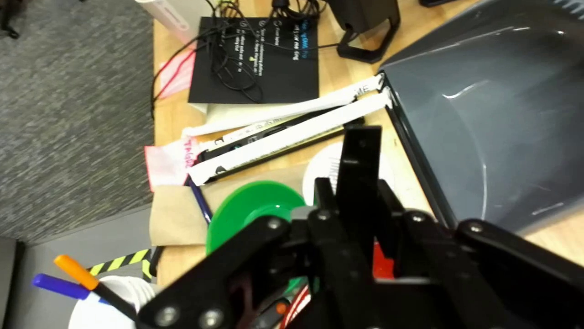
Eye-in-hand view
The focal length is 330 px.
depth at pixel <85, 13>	252 centimeters
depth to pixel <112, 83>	210 centimeters
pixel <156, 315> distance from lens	8 centimeters
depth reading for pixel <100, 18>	242 centimeters
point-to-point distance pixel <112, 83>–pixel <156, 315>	236 centimeters
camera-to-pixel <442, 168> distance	34 centimeters
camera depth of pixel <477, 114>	34 centimeters
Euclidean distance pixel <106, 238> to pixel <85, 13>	183 centimeters
